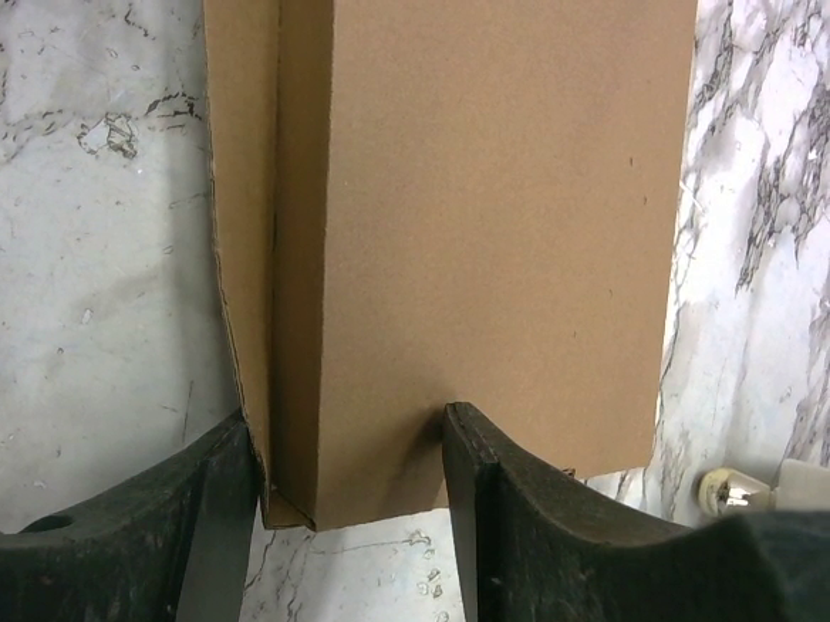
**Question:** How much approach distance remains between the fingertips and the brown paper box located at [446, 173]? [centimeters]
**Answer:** 4.1 centimeters ahead.

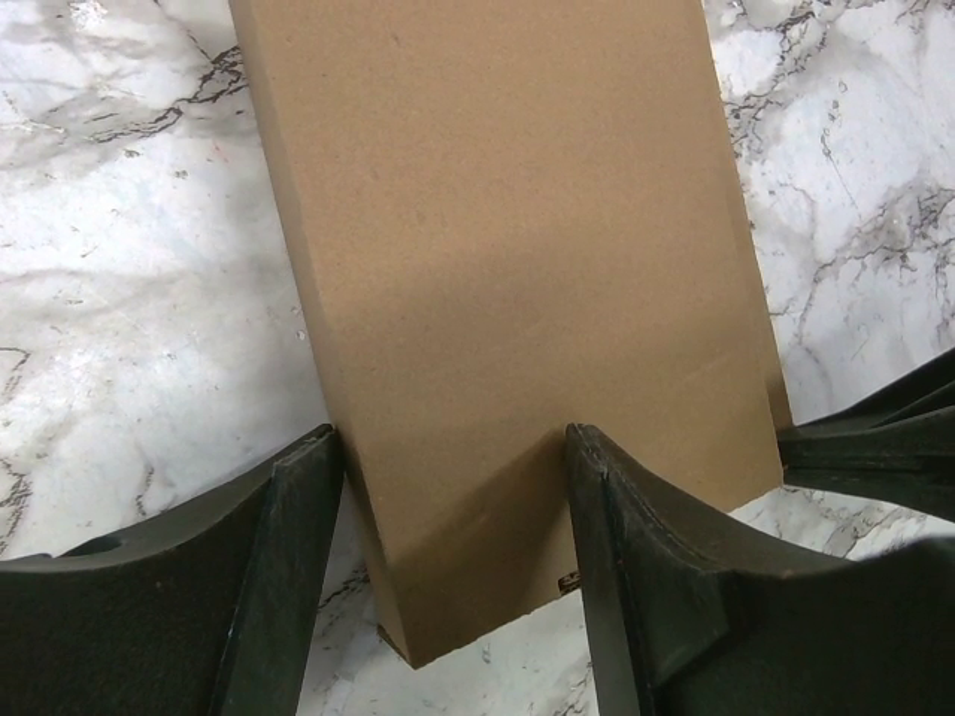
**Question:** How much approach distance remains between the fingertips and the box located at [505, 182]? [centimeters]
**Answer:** 4.8 centimeters ahead.

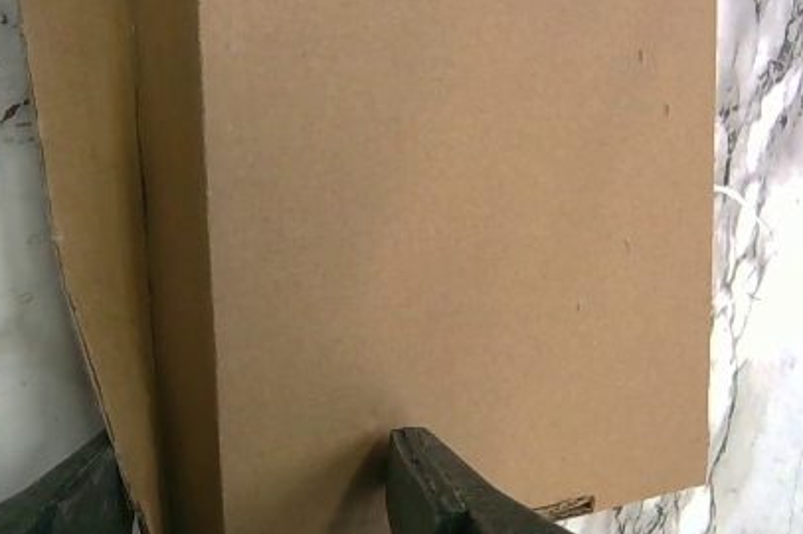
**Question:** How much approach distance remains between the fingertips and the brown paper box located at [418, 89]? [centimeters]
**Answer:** 4.7 centimeters ahead.

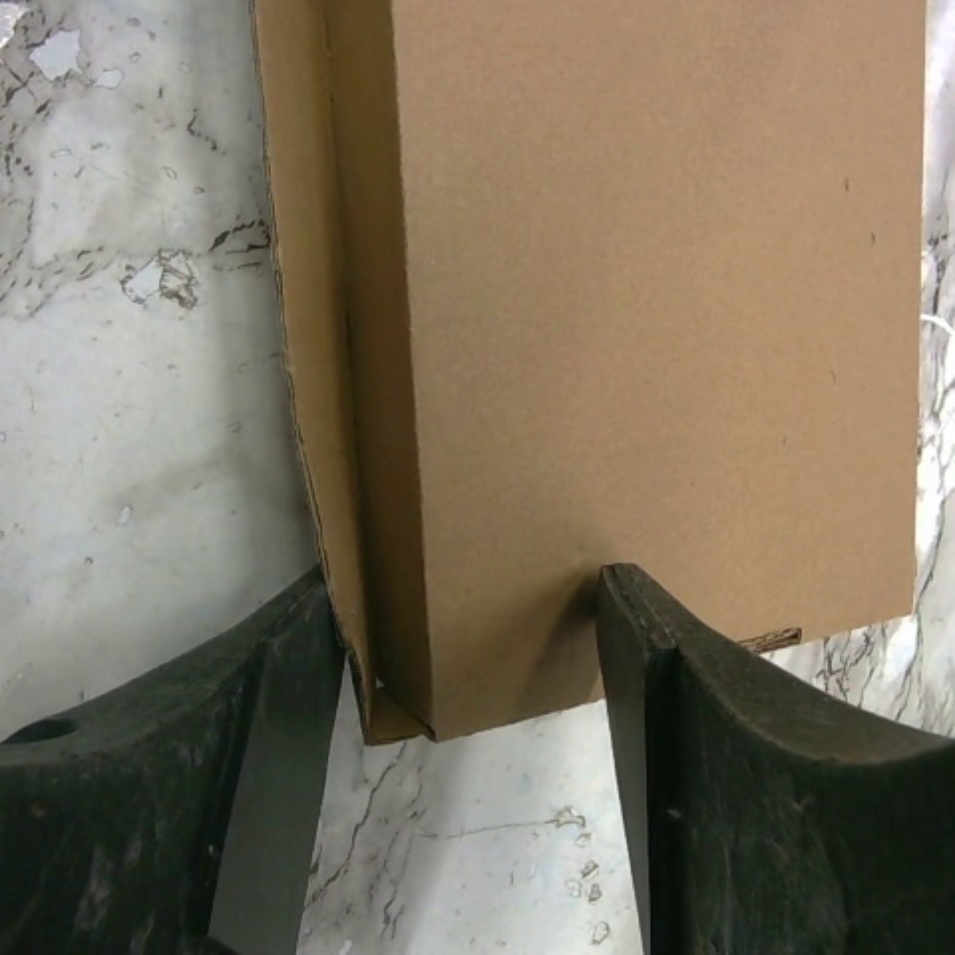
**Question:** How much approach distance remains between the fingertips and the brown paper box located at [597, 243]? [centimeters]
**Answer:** 4.2 centimeters ahead.

